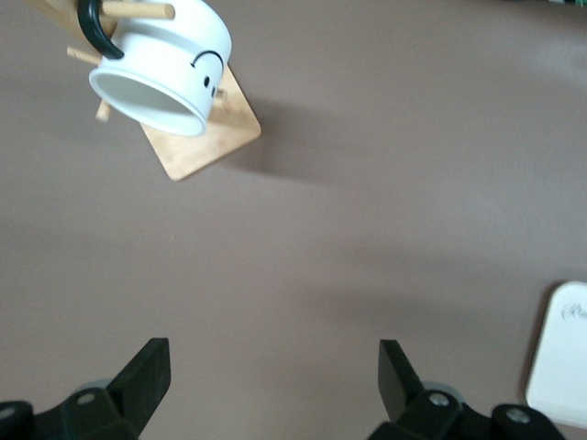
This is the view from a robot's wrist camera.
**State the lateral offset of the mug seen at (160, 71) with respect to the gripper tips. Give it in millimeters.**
left 92 millimeters

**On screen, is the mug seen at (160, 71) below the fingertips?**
no

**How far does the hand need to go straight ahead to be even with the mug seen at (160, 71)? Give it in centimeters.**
11.4 centimeters

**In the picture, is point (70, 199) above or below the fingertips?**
above

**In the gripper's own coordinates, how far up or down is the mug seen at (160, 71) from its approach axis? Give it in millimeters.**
up 167 millimeters

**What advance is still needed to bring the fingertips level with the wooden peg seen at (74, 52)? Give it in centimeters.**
23.6 centimeters

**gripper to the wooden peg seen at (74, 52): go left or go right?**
left

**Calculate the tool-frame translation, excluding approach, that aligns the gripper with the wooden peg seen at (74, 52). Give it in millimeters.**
left 229 millimeters, then up 227 millimeters

